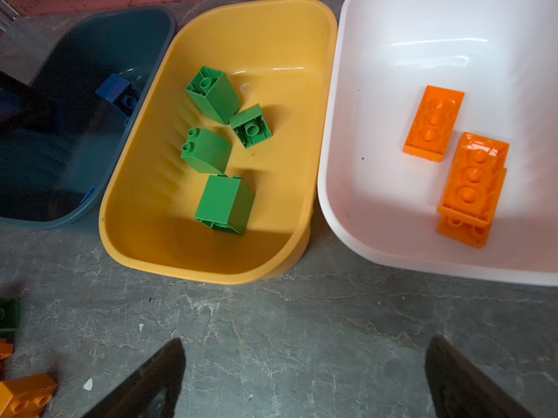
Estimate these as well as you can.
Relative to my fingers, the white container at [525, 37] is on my right.
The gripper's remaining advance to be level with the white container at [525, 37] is 0.185m.
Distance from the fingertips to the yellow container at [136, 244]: 0.166m.
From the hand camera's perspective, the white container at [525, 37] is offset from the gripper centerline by 0.118m up.
